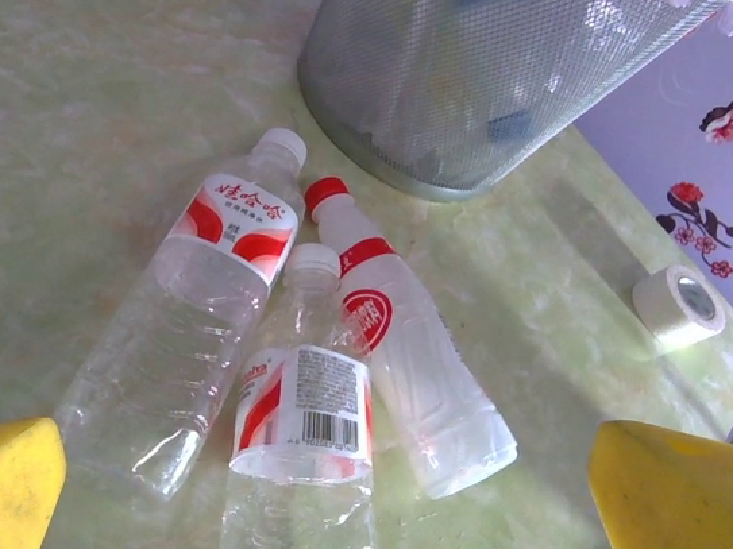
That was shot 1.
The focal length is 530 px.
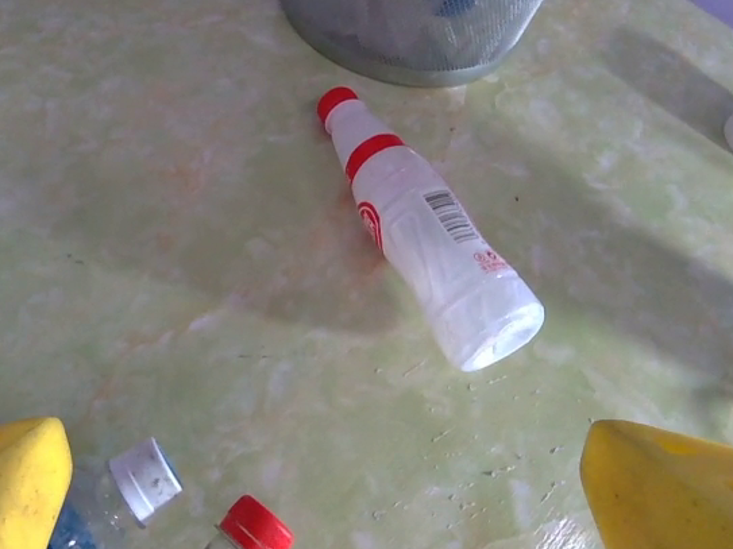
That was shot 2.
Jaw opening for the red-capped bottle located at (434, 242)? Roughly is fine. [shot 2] 5cm
